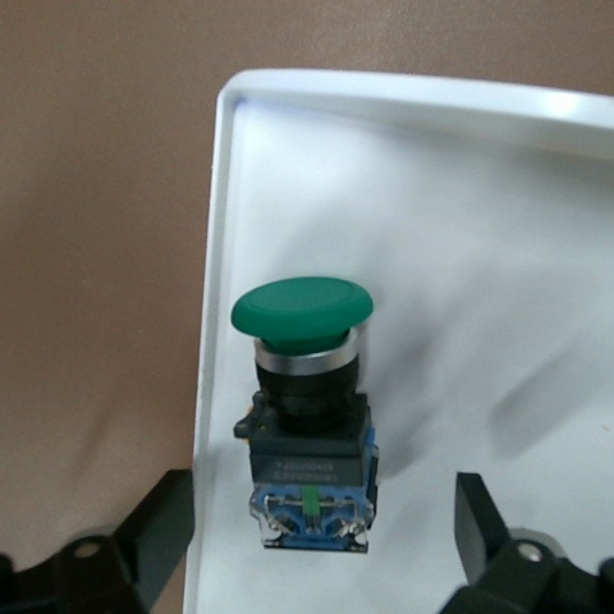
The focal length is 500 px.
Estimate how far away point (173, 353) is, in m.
0.247
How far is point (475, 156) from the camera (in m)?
0.178
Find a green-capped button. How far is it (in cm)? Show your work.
Pixel: (301, 314)
Opposite edges: (230, 315), (370, 315)
Span in pixels = 370 - 230 = 140 px
Physical span ≈ 4.8 cm
Depth = focal length × physical span / span in pixels = 500 × 4.8 / 140 = 17.1 cm
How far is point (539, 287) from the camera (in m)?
0.190
